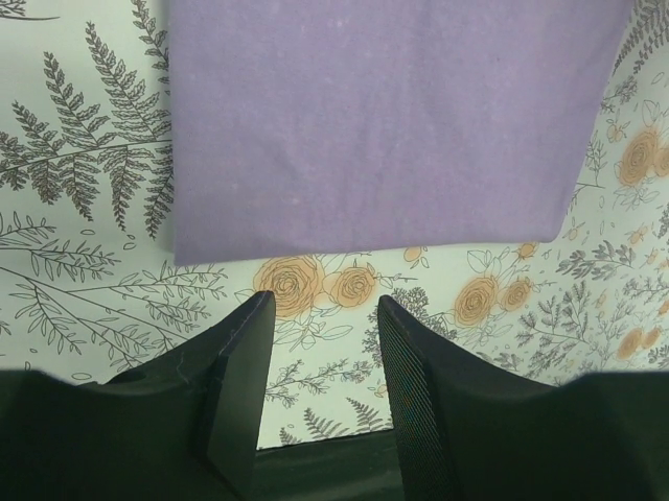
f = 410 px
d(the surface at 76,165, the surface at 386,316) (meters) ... 0.131
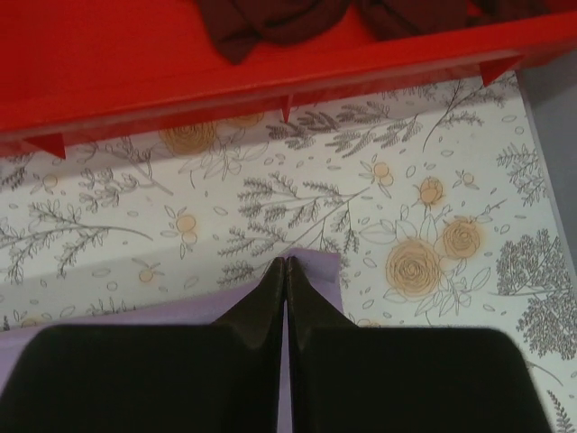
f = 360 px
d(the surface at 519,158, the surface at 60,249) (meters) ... 0.325
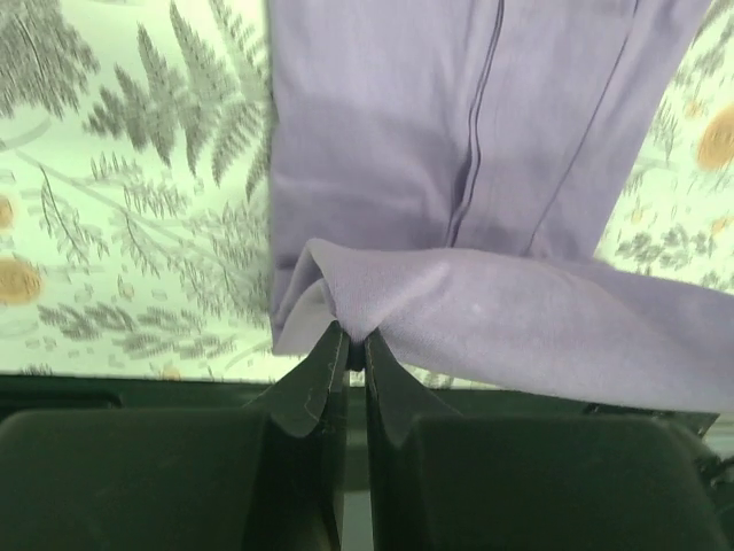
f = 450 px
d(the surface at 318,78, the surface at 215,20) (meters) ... 0.053
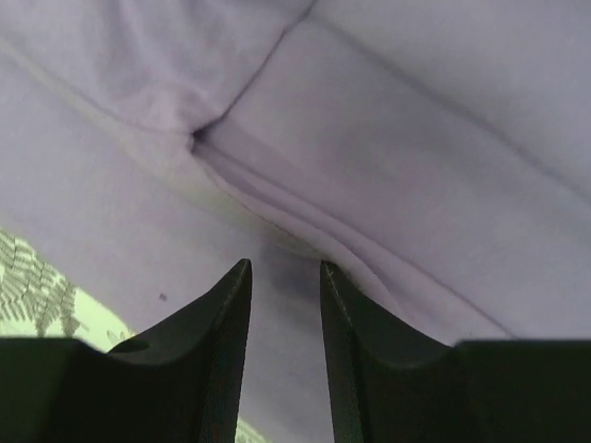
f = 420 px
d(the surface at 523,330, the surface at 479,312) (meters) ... 0.016
